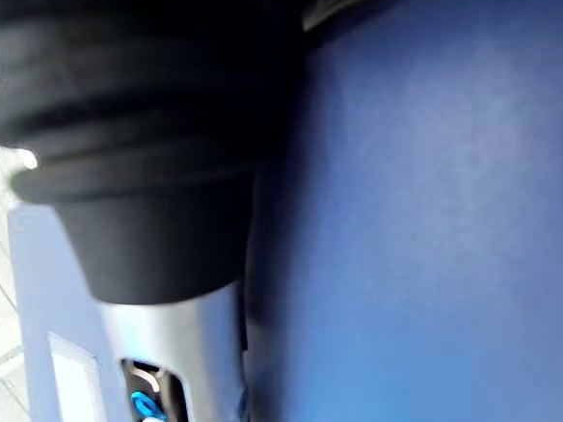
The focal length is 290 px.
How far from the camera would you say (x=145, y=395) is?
0.313ft

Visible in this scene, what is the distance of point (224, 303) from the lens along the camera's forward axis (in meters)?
0.092

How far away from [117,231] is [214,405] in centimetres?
6.6

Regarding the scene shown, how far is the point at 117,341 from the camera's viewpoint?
0.309 feet

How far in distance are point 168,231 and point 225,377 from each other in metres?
0.054

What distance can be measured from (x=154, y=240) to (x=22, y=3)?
0.086 meters

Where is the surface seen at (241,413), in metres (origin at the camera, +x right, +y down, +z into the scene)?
(-0.016, 0.082, 0.113)

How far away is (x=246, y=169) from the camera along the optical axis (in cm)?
8.7

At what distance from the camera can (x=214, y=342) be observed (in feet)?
0.300

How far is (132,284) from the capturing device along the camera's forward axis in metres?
0.084

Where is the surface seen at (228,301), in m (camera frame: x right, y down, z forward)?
(-0.017, 0.030, 0.093)

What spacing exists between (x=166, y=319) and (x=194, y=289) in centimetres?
1.3

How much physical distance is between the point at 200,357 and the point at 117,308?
30mm

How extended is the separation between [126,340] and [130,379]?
0.018 m

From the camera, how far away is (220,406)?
0.096 meters

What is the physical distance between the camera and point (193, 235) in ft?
0.277

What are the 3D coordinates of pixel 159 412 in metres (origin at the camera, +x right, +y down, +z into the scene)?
(-0.041, 0.069, 0.094)

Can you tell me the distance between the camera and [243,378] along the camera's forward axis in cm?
10.4
